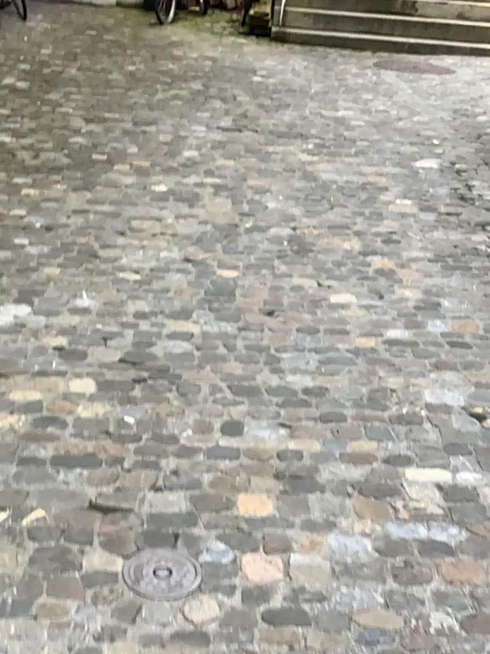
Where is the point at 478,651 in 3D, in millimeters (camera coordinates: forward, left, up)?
(2215, -508, -706)

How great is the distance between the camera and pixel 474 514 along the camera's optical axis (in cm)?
272

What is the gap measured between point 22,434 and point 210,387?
65 cm

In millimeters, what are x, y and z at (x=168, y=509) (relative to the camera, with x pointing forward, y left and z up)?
(2619, 201, -479)

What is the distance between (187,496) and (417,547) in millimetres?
611

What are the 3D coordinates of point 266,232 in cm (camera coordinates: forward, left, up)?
(466, -10, 44)

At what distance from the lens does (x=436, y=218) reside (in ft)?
16.5

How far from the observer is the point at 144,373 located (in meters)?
3.30

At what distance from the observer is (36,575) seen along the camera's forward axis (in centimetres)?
233

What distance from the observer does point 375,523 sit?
264 cm

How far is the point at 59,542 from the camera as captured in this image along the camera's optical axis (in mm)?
2454

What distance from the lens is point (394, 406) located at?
10.6 ft

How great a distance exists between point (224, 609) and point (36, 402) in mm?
1075

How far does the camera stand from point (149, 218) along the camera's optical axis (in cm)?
472

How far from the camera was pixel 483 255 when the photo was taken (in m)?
4.58
